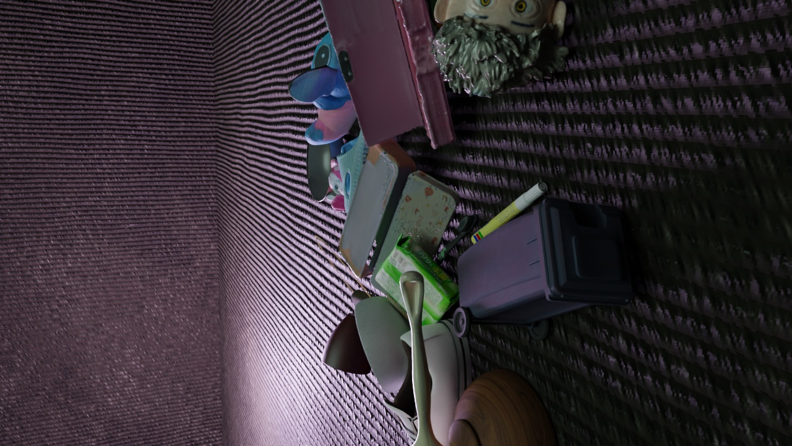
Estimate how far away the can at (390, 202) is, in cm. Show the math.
Edges: (399, 174), (376, 241)
Physical size ≈ 10.5 cm
Size in the image = √((399 − 376)² + (241 − 174)²) = 71 px
Focal length ≈ 570 px
Depth = focal length × physical size ÷ size in the image = 570 × 10.5 ÷ 71 = 84.3 cm
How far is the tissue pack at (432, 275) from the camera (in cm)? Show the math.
Edges: (389, 254), (446, 312)
Physical size ≈ 10.6 cm
Size in the image = √((446 − 389)² + (312 − 254)²) = 81 px
Depth = focal length × physical size ÷ size in the image = 570 × 10.6 ÷ 81 = 74.6 cm
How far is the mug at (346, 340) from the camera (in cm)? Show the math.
Edges: (347, 314), (348, 373)
Physical size ≈ 10.1 cm
Size in the image = √((348 − 347)² + (373 − 314)²) = 59 px
Depth = focal length × physical size ÷ size in the image = 570 × 10.1 ÷ 59 = 97.6 cm
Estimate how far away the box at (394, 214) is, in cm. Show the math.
Edges: (410, 158), (359, 277)
Physical size ≈ 18.0 cm
Size in the image = √((410 − 359)² + (277 − 158)²) = 129 px
Depth = focal length × physical size ÷ size in the image = 570 × 18.0 ÷ 129 = 79.5 cm
